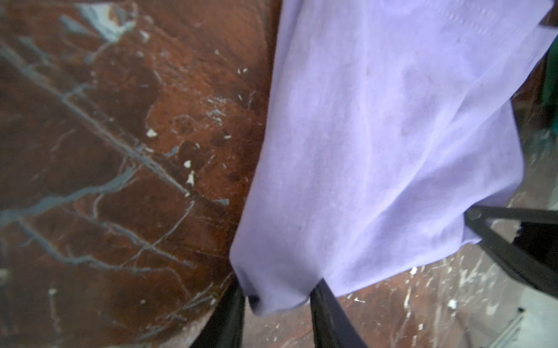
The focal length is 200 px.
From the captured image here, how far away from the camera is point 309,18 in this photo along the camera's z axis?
81mm

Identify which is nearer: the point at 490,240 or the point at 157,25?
the point at 157,25

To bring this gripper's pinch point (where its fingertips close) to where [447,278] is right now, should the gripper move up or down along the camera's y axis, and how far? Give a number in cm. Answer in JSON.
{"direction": "down", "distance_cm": 6.2}

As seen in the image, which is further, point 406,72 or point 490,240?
point 490,240

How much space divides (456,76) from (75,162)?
18.4 cm

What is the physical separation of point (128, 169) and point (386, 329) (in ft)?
0.746

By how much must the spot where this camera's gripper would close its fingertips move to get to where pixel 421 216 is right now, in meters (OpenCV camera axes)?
(0.096, -0.024, 0.036)

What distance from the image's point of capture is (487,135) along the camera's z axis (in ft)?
0.508

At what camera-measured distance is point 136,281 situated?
0.249ft

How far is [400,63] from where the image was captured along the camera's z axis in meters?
0.098

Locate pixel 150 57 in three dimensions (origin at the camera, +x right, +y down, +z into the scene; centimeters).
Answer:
(-4.4, -3.7, 6.7)

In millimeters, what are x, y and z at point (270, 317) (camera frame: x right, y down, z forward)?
(-5, 76, 111)

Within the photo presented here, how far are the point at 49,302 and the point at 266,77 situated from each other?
10.9cm

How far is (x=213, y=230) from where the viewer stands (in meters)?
0.087

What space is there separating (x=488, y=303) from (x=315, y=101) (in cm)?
47.6

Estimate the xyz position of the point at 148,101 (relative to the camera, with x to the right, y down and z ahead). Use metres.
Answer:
(-0.045, -0.024, 0.069)

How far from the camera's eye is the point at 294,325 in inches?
4.75

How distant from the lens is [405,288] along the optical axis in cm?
17.9

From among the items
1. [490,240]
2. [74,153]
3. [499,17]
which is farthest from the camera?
[490,240]

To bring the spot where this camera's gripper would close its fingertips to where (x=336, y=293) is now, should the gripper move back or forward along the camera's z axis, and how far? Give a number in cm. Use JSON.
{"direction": "forward", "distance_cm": 2.9}

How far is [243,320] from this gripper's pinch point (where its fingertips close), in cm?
2.0

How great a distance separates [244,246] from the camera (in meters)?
0.089

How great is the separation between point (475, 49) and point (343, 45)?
0.323 ft

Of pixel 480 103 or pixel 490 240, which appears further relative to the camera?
pixel 490 240

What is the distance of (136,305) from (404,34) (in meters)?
0.165

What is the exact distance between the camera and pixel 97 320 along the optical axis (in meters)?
0.072

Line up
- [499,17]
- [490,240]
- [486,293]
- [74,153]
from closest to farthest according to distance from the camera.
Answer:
[74,153] → [499,17] → [490,240] → [486,293]
